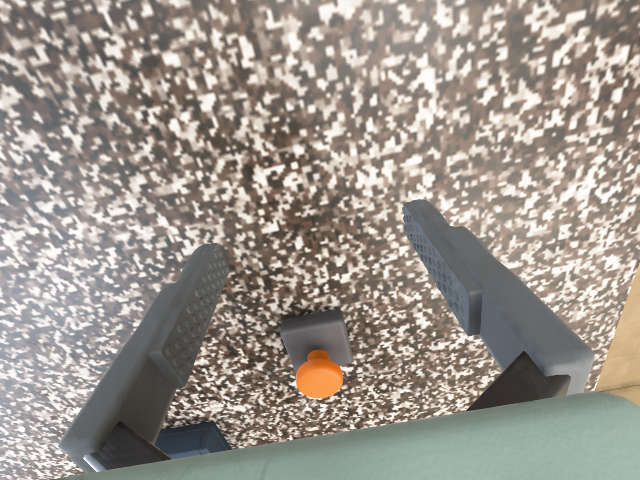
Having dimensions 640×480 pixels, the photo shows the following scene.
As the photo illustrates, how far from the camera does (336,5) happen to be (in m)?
0.162

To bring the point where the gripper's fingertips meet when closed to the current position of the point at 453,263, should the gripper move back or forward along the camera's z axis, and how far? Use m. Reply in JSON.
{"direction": "back", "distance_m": 0.048}

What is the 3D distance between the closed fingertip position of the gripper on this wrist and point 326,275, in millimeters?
115

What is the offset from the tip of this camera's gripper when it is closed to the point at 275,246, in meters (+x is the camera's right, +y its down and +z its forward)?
(-0.030, 0.006, 0.096)

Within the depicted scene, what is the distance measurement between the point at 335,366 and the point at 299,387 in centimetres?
3.2

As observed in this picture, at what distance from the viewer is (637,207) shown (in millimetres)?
229

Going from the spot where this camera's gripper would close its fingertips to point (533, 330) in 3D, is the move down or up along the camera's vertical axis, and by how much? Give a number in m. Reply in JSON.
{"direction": "down", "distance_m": 0.019}

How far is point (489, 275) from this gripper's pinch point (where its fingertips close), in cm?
7.4

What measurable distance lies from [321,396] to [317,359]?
0.033m

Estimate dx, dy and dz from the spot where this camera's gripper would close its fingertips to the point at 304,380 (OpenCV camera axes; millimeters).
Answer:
(-8, 105, 93)

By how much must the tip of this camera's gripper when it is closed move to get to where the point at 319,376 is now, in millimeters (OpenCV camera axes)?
(3, 102, 91)

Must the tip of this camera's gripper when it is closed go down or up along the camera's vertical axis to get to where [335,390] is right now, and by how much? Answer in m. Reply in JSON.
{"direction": "down", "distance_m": 0.116}

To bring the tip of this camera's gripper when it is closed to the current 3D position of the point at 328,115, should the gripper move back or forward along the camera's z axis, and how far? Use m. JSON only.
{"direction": "forward", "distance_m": 0.054}

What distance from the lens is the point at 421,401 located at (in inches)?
13.04

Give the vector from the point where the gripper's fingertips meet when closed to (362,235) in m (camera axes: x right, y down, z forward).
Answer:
(0.035, -0.003, 0.095)

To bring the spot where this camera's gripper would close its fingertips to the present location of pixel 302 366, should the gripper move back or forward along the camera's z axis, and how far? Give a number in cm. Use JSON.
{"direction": "forward", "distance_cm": 9.6}

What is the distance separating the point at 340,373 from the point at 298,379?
0.032m

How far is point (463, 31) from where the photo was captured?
17.1 cm

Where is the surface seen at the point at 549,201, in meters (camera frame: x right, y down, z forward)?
(0.168, -0.028, 0.223)

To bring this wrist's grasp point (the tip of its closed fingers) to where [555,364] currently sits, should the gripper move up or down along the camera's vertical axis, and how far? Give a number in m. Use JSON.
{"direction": "down", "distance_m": 0.023}
